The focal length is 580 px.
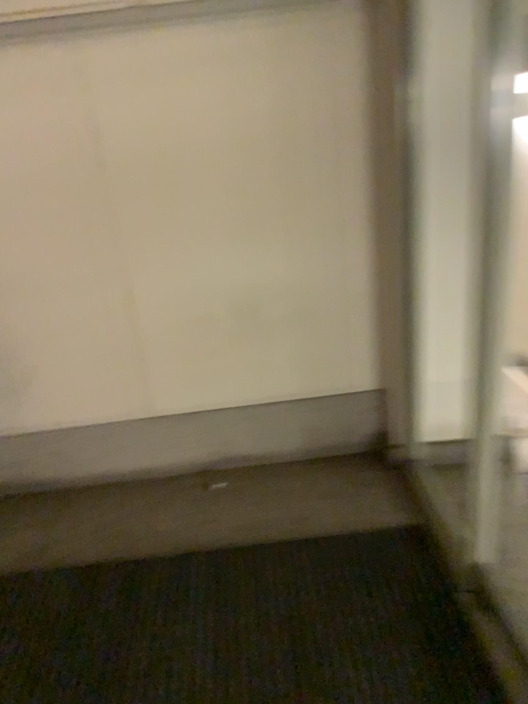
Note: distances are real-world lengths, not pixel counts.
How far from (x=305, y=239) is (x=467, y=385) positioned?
2.79 ft

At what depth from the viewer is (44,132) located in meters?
1.96

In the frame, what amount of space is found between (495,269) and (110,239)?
1341 millimetres

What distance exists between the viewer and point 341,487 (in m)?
2.28

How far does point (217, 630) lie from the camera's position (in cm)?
171

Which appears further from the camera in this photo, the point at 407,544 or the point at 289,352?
the point at 289,352

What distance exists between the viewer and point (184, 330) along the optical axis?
225 cm

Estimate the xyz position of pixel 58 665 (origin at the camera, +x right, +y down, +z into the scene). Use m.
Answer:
(-0.58, 0.91, 1.65)

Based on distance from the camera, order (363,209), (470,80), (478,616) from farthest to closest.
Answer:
(363,209)
(470,80)
(478,616)

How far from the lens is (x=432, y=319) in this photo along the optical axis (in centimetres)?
217

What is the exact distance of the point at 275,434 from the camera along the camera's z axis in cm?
243

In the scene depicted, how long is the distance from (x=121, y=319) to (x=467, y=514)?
1437mm

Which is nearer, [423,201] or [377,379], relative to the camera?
[423,201]

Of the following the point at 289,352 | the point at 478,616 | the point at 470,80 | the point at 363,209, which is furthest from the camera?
the point at 289,352

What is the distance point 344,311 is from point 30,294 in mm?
1190

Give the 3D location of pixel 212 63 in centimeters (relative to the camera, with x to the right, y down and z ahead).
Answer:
(-17, -92, 190)

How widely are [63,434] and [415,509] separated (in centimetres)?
143

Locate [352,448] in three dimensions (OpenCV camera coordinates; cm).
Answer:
(38, 44, 247)

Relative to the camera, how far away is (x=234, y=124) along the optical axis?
1973 millimetres

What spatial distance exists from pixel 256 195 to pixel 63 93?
2.36ft

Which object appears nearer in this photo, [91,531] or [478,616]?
[478,616]

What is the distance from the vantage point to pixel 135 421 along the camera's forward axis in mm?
2393

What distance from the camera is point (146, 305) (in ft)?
7.24
